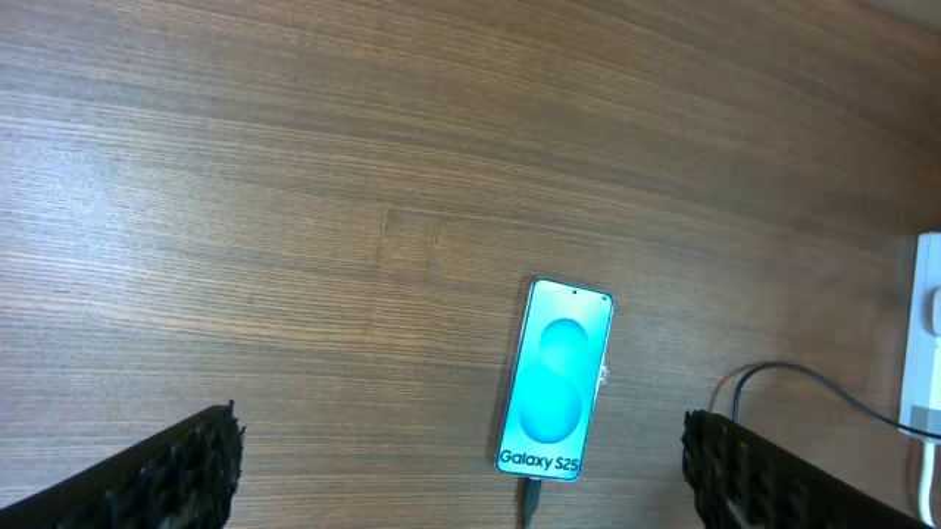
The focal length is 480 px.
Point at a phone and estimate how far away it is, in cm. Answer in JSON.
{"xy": [569, 309], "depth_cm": 36.2}
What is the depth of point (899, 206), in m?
0.479
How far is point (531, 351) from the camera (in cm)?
35.4
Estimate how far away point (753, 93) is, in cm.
42.8
